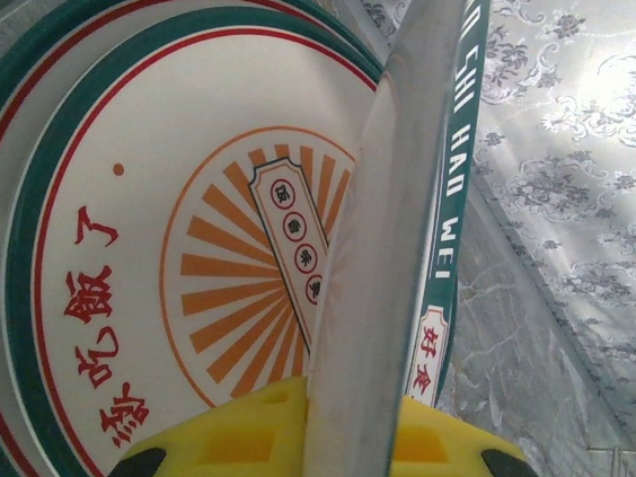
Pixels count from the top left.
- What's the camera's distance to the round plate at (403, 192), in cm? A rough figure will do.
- 7 cm
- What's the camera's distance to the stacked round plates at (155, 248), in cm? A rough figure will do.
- 13 cm
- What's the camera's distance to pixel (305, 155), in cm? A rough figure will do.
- 17 cm
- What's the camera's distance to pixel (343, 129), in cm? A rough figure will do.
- 18 cm
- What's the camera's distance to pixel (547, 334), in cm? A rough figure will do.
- 38 cm
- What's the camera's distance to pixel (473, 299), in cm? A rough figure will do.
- 30 cm
